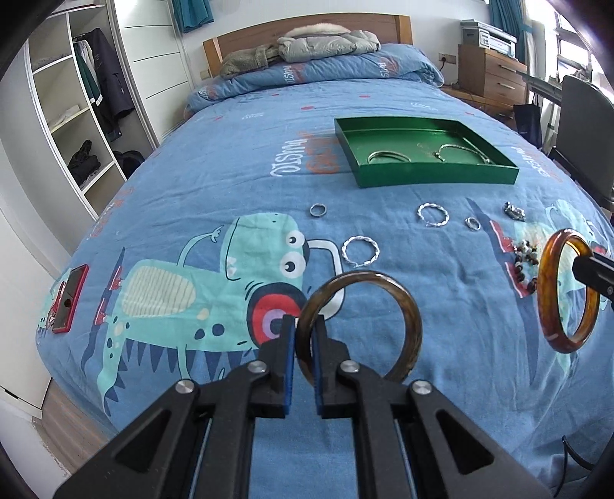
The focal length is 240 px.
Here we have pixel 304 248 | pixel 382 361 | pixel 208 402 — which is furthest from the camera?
pixel 304 248

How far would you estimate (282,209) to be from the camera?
301 millimetres

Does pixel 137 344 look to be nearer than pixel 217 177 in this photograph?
Yes

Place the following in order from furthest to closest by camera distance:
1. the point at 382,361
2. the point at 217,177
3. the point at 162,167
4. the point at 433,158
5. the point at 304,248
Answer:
the point at 162,167, the point at 217,177, the point at 433,158, the point at 304,248, the point at 382,361

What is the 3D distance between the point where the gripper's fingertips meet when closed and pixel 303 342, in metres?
0.02

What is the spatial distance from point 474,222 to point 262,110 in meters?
0.75

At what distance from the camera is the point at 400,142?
0.38m

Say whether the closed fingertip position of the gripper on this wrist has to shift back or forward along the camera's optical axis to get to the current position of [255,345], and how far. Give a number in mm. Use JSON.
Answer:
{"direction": "forward", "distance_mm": 69}

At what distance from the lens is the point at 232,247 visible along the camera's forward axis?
27.7 cm

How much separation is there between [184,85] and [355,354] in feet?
6.91

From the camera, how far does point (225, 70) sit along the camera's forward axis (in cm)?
98.7

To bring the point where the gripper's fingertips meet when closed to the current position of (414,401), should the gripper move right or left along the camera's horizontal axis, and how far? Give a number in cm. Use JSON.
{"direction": "right", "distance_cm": 3.5}

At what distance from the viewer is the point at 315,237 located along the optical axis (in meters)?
0.26

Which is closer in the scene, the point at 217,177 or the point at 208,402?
the point at 208,402

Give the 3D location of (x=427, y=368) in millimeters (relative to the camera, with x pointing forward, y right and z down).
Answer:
(158, 101, 90)

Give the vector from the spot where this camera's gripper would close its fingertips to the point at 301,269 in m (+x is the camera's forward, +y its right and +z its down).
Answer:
(0.111, -0.002, -0.024)

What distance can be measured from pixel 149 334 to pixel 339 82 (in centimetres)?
133.1

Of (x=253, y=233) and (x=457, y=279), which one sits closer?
(x=457, y=279)

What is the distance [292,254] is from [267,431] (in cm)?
17.8

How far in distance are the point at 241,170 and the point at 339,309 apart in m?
0.31

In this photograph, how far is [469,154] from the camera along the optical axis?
339 millimetres

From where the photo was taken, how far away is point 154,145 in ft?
3.86

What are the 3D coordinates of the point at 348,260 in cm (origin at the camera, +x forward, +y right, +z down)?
(23.7, 4.5, 0.1)

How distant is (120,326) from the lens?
0.23m

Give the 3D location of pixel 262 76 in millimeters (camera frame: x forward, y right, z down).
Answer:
(1028, -234, -1031)

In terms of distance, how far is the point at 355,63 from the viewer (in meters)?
0.96

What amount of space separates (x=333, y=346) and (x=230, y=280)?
182 mm
